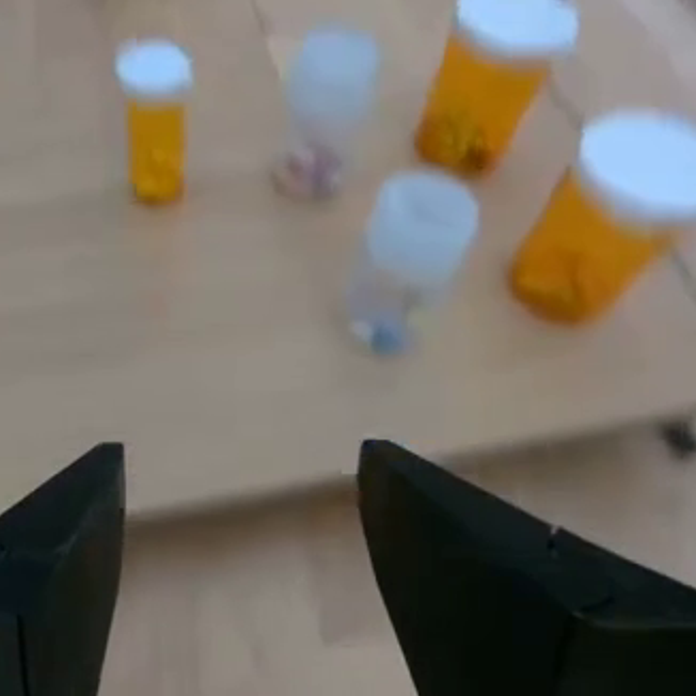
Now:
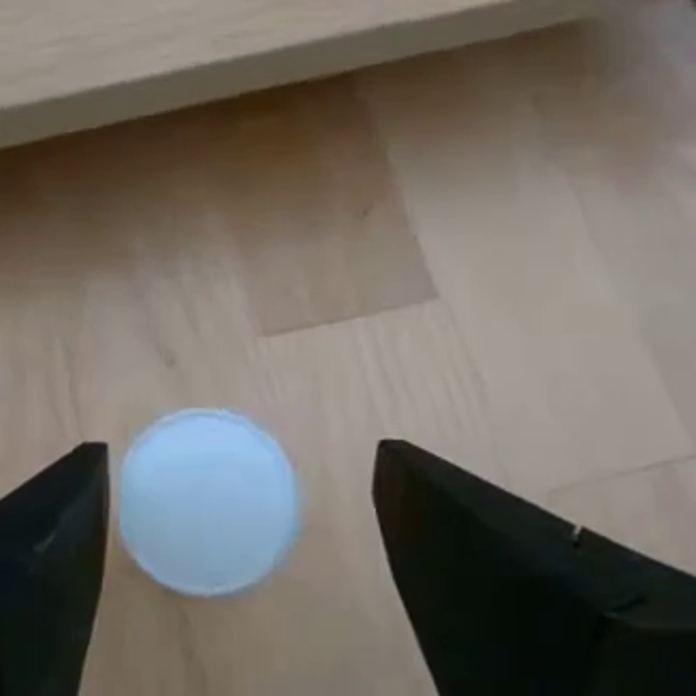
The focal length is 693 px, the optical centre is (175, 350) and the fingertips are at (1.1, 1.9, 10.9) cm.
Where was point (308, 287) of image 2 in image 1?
[363, 611]
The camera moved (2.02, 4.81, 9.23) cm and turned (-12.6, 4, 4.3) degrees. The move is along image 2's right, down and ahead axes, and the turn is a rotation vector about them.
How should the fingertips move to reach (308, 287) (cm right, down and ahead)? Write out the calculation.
Same point in image 1: (363, 611)
Lens distortion: small
Corrected for the turn = (363, 611) rotated by (12.6, -4, -4.3) degrees = (316, 433)
Shift in y = 433 − 287 = 146 px
Pixels from centre = 433 − 350 = 83 px
Depth = (focal length × move down − pixels from centre × move ahead) / shift = (693 × 4.81 − 83 × 9.23) / 146 = (3333.33 − 766.09) / 146 = 2567.24 / 146 = 17.6 cm
Right of the camera = (x − centre x) × depth / focal length = (308 − 175) × 17.6 / 693 = 3.4 cm
Down from the camera = (y − centre y) × depth / focal length = (287 − 350) × 17.6 / 693 = -1.6 cm
Offset = (right, down, depth) − fingertips = (3.4, -1.6, 17.6) − (1.1, 1.9, 10.9) = (2.3, -3.5, 6.7) cm
Between the fingers? no
